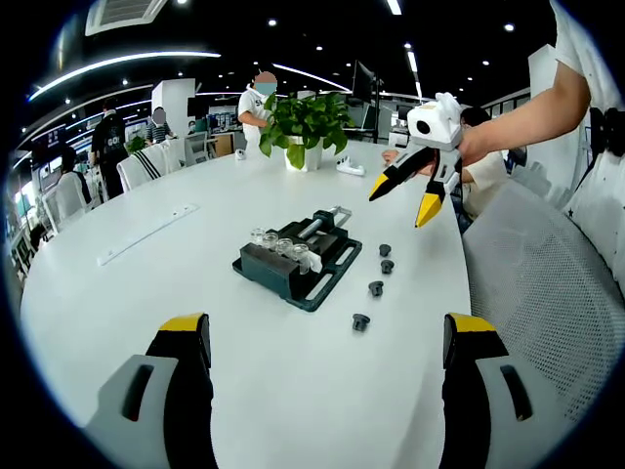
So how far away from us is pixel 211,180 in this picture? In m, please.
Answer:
roughly 0.657 m
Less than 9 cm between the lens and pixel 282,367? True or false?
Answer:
false
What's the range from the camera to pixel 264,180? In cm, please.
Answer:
roughly 63.6 cm
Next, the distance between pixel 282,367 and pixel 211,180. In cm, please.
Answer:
roughly 69.1 cm
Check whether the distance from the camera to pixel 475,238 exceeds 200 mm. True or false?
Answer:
true
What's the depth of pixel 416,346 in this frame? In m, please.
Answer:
roughly 0.167 m
